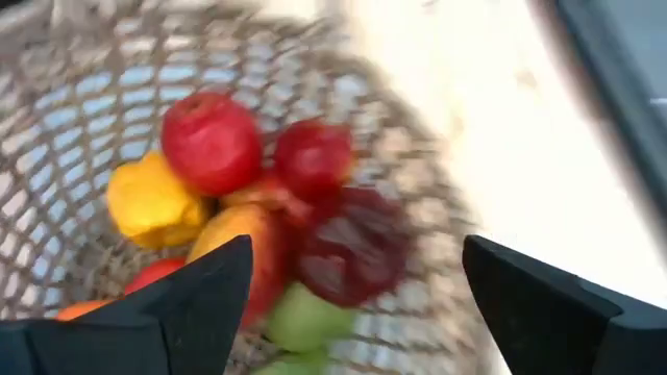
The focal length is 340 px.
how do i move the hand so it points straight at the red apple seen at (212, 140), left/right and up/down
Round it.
left 9 centimetres and up 1 centimetre

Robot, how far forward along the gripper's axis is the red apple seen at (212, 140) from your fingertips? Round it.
14 centimetres

